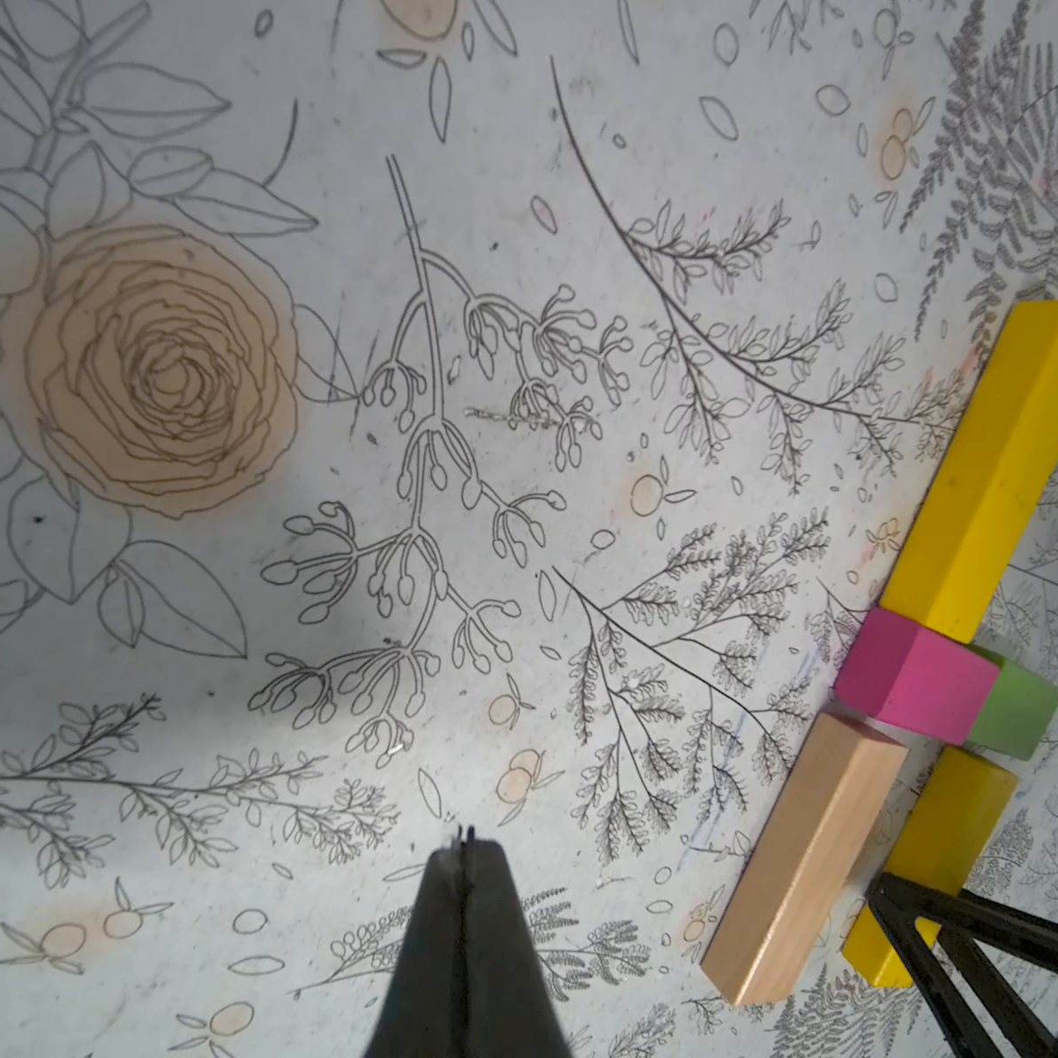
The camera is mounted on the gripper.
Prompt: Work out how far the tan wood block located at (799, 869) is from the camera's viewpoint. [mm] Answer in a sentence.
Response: The tan wood block located at (799, 869) is at a depth of 191 millimetres.

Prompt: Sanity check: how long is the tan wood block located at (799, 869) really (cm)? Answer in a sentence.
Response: Judging from the image, the tan wood block located at (799, 869) is about 9.8 centimetres long.

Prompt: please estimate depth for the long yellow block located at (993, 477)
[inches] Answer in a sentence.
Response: The long yellow block located at (993, 477) has a depth from the camera of 6.7 inches.

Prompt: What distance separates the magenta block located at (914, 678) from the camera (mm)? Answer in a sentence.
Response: The magenta block located at (914, 678) appears at a camera distance of 183 millimetres.

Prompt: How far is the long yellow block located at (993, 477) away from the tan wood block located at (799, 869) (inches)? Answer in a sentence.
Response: The distance of the long yellow block located at (993, 477) from the tan wood block located at (799, 869) is about 5.0 inches.

